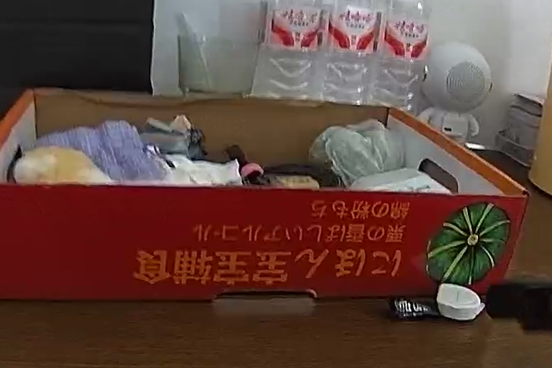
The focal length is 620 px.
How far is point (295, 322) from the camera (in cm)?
33.1
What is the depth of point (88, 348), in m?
0.296
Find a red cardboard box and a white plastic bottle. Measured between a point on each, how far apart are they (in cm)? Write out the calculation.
Red cardboard box: pixel (128, 241), depth: about 32.0 cm
White plastic bottle: pixel (290, 34), depth: about 60.5 cm
Offset across the image: about 23.6 cm
Depth offset = 60.5 - 32.0 = 28.5 cm
Distance = sqrt(offset across the image^2 + depth offset^2) = sqrt(23.6^2 + 28.5^2) = 37.0 cm
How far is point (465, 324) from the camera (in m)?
0.339
